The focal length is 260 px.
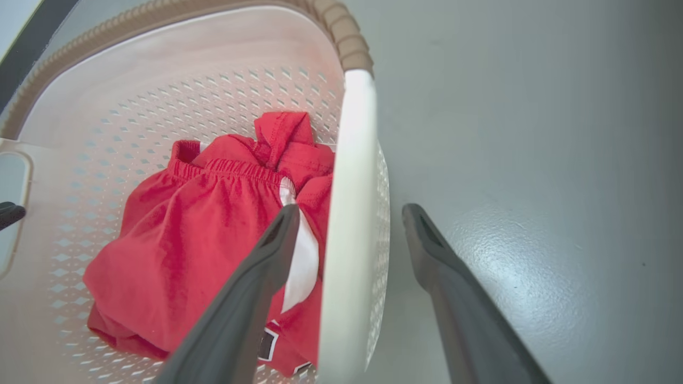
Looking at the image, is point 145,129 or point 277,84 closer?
point 277,84

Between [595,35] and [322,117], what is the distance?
0.224m

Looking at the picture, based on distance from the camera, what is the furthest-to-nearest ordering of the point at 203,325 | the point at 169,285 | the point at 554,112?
the point at 554,112, the point at 169,285, the point at 203,325

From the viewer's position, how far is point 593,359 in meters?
0.153

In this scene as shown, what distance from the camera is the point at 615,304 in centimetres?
15.5

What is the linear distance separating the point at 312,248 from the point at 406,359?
0.113 meters

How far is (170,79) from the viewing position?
0.186m

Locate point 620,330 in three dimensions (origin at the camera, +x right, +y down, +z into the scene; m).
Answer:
(0.173, 0.088, 0.151)

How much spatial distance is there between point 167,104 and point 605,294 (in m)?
0.338

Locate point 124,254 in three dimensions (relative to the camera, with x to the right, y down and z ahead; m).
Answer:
(-0.146, 0.044, 0.170)

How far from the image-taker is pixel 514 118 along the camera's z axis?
0.202 m

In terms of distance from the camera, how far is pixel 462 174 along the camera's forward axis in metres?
0.207

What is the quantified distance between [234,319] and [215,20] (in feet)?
0.507

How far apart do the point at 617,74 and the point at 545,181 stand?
9.8 centimetres

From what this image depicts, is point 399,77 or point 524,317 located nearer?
point 524,317

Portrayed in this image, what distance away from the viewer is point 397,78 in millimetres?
248

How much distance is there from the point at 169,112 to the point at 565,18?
335 mm

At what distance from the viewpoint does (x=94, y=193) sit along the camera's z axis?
0.223m

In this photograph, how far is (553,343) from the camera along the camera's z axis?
0.162m

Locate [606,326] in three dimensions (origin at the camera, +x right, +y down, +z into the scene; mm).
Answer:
(166, 86, 154)

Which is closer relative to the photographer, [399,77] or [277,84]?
[277,84]

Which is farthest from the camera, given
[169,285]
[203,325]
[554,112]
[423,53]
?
[423,53]

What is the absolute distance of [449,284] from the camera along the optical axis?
73mm
